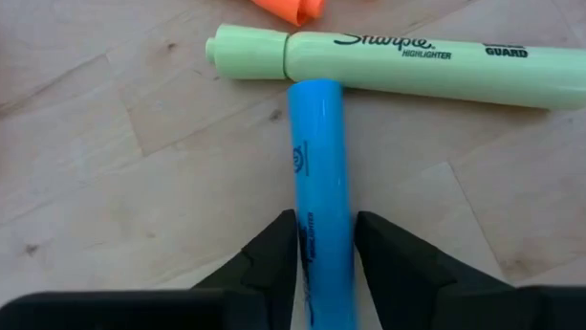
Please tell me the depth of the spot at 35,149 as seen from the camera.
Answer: 12.4 centimeters
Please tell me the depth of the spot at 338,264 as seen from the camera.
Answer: 8.8 centimeters
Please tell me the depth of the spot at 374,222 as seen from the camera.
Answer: 9.3 centimeters
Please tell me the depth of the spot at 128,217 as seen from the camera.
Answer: 11.7 centimeters
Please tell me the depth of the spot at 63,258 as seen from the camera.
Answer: 12.0 centimeters
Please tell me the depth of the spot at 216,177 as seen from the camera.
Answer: 11.2 centimeters
